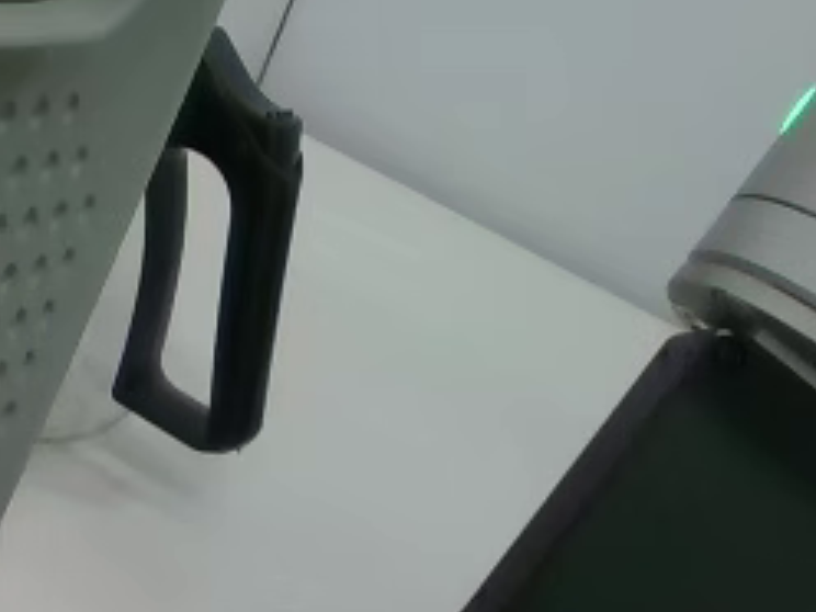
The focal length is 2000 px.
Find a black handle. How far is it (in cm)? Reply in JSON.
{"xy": [228, 126], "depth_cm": 50.1}
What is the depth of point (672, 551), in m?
0.28
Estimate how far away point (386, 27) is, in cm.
99.3
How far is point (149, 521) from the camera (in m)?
0.52
